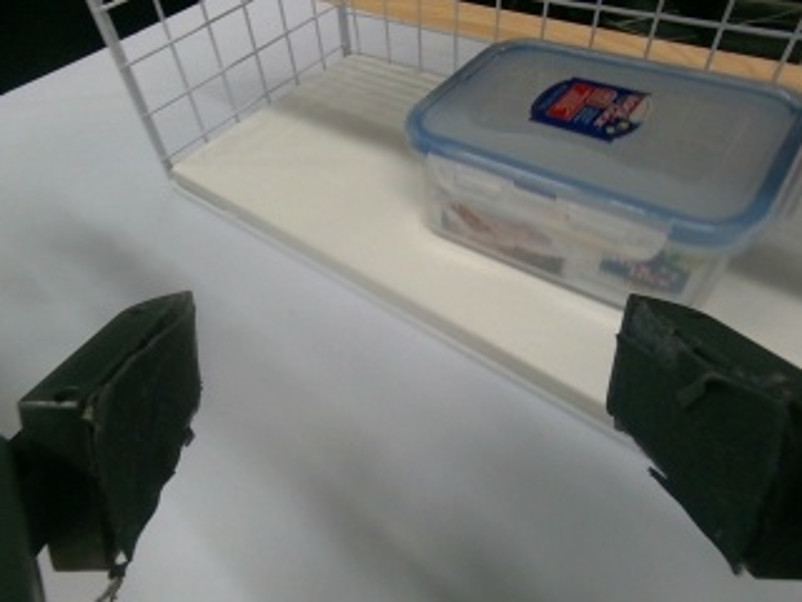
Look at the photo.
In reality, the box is 5 in wide.
